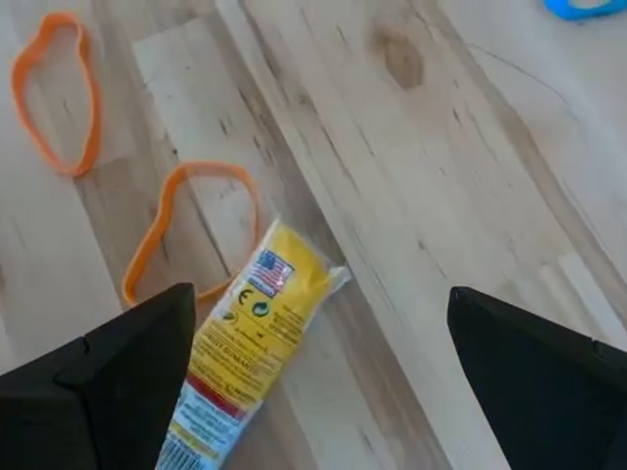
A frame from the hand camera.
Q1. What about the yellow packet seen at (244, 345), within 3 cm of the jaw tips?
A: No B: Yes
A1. A

